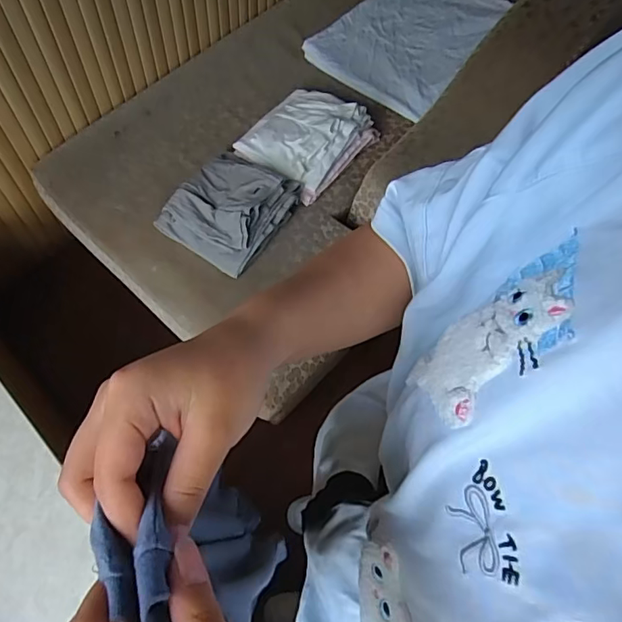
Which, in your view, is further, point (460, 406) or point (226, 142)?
point (226, 142)

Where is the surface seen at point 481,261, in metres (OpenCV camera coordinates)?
(0.091, -0.030, 0.295)

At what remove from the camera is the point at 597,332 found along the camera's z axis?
0.20 metres

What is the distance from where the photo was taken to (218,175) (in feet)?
3.85

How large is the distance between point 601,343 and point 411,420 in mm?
116

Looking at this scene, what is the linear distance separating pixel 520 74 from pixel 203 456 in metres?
1.32

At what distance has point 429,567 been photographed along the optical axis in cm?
26.0

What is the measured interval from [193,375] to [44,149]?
136.7 centimetres

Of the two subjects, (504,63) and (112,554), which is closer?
(112,554)

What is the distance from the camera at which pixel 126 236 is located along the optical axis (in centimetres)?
113.9

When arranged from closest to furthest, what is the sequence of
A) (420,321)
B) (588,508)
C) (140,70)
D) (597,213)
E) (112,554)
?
(112,554), (588,508), (597,213), (420,321), (140,70)

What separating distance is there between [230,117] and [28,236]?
2.435ft

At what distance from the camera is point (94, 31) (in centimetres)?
115.7

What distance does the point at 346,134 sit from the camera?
4.112ft

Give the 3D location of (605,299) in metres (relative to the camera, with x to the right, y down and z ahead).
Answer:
(0.108, -0.007, 0.209)

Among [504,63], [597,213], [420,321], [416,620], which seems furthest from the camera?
[504,63]

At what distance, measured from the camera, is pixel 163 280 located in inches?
43.00

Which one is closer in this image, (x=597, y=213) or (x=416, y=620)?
(x=597, y=213)

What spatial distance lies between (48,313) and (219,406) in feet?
5.07

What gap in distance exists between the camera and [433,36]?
162.7cm

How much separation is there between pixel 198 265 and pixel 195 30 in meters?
0.87

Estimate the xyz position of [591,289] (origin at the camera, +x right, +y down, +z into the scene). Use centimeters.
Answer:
(10.8, -1.1, 21.8)

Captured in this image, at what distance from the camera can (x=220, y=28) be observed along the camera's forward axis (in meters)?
1.58
